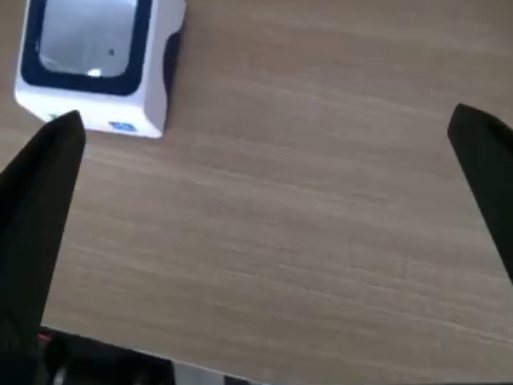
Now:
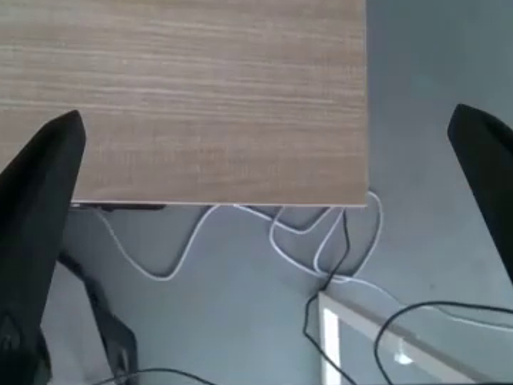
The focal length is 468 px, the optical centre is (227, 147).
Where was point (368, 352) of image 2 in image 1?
out of view
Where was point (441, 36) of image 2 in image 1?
out of view
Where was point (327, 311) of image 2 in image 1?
out of view
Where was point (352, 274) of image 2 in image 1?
out of view
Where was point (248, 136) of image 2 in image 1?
out of view
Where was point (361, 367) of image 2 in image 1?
out of view
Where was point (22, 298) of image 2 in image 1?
on the gripper
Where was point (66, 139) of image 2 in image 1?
on the gripper
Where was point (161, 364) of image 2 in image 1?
out of view
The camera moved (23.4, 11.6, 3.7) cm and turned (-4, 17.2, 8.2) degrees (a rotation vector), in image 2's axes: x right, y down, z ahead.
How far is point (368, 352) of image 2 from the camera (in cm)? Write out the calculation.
Same point in image 1: out of view, so can't triangulate
Depth by eye ≈ 109.6 cm
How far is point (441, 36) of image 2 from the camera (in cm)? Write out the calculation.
Same point in image 1: out of view, so can't triangulate
Depth by eye ≈ 122.5 cm
